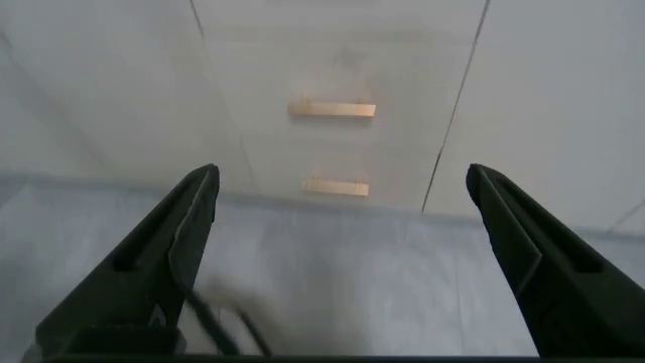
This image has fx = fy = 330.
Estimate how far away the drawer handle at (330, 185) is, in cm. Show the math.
True span ≈ 15.1 cm
Endpoints: (304, 183), (368, 189)
Span in pixels = √((368 − 304)² + (189 − 183)²) = 64 px
Depth = focal length × true span / span in pixels = 330 × 15.1 / 64 = 77.9 cm
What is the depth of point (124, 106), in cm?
66.0
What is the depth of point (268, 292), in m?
0.776
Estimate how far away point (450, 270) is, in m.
0.761
